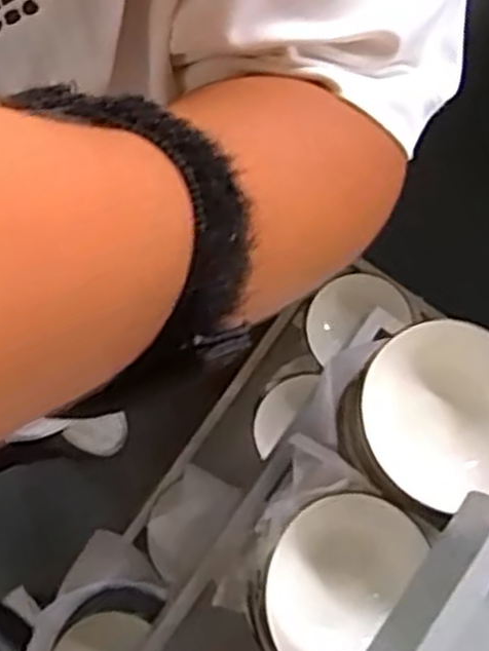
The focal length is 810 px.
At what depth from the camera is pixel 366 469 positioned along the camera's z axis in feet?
2.42

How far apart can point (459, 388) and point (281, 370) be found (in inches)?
18.74

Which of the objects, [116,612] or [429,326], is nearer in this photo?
[429,326]

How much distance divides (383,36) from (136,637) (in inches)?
38.20

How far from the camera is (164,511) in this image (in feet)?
4.03

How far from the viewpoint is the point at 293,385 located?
1251mm

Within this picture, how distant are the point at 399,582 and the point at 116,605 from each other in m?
0.51

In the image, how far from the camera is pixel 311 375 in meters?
1.20

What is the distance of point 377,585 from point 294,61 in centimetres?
59.0

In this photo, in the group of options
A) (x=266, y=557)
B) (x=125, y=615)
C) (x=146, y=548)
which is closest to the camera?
(x=266, y=557)

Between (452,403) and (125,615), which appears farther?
(125,615)

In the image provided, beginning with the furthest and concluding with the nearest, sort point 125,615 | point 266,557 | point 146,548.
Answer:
point 146,548 → point 125,615 → point 266,557

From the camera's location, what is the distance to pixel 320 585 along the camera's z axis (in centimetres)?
75.5

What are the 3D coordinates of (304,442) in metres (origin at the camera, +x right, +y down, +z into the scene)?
(0.052, 0.100, 0.751)

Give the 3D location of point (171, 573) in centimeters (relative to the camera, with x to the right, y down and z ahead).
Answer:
(-10.6, 34.5, 121.8)

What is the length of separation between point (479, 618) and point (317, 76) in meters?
0.40

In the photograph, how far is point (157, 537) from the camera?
3.906 feet

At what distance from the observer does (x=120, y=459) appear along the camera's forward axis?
58.81 inches

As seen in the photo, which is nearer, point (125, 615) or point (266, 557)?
point (266, 557)

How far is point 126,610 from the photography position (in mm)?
1105

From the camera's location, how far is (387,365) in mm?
759

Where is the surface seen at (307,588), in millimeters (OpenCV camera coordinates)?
(53, 224, 756)

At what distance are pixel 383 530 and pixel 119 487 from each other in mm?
816
